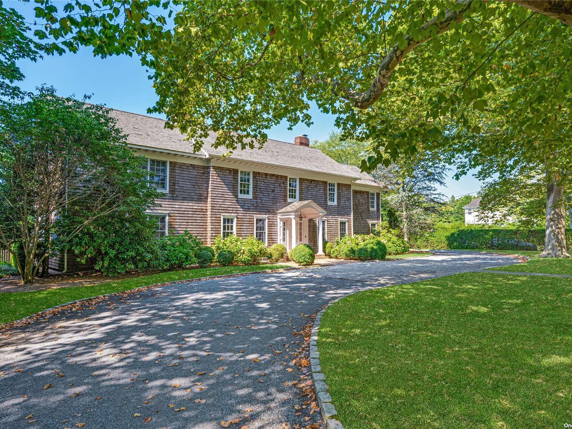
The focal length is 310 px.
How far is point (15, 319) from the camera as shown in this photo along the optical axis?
6290mm

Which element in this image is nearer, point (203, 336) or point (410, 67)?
point (203, 336)

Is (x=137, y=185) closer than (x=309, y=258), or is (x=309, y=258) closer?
(x=137, y=185)

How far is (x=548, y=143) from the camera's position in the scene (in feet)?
23.0

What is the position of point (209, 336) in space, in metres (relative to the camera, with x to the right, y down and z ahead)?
(-1.33, 2.13, 5.41)

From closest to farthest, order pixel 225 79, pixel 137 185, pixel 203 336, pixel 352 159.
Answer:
pixel 203 336, pixel 225 79, pixel 137 185, pixel 352 159

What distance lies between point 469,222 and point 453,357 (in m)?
78.2

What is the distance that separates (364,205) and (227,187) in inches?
508

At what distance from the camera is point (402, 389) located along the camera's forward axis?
3.42 metres

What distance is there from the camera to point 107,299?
26.8 ft

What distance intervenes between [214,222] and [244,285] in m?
7.42

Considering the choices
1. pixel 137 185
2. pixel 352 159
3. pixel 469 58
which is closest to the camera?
pixel 469 58

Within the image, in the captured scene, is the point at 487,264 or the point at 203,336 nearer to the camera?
the point at 203,336

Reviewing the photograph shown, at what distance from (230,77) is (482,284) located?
9486 millimetres

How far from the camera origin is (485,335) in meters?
5.05

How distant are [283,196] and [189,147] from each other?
22.3 feet

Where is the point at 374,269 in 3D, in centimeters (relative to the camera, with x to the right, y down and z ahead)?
(399, 250, 1434)

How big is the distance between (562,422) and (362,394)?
171 centimetres

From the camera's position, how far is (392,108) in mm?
11684

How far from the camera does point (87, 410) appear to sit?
3.18 metres

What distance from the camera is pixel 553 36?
3951mm

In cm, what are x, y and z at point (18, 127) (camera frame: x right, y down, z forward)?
(-787, -255, 897)

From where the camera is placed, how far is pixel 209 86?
911 centimetres
